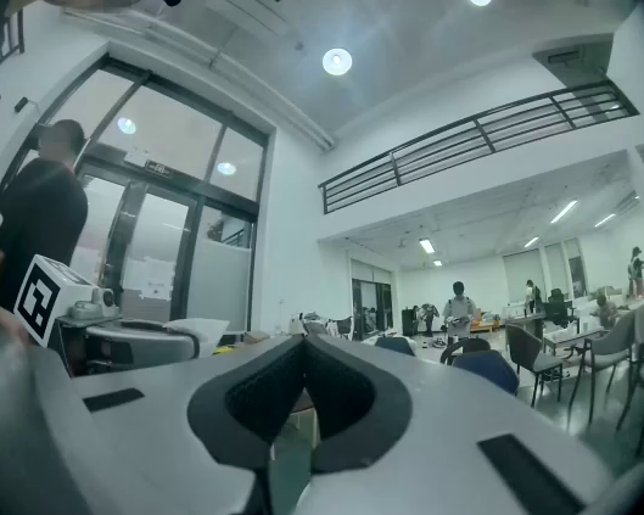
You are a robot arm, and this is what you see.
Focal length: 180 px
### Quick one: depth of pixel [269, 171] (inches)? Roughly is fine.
Close to 146 inches.

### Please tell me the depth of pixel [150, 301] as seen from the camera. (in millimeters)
2052 millimeters.

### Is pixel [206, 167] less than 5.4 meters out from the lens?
Yes.

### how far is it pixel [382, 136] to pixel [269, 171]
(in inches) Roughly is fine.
116 inches or so.

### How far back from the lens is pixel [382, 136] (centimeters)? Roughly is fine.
About 399 centimeters from the camera.

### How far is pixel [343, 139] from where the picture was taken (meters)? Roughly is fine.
Somewhere near 4.80 meters.

